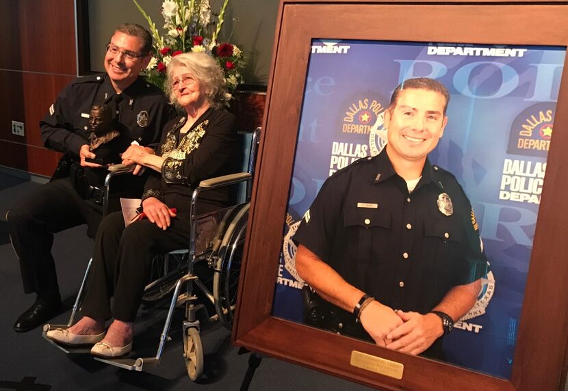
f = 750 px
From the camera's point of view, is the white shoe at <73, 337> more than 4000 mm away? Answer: no
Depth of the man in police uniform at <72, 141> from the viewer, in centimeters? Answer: approx. 292 cm
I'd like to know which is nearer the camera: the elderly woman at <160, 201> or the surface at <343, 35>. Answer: the surface at <343, 35>
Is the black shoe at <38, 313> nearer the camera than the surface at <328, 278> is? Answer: no
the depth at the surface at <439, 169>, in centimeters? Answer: approx. 185 cm
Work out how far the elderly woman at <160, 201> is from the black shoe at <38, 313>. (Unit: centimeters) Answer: approx. 68 cm
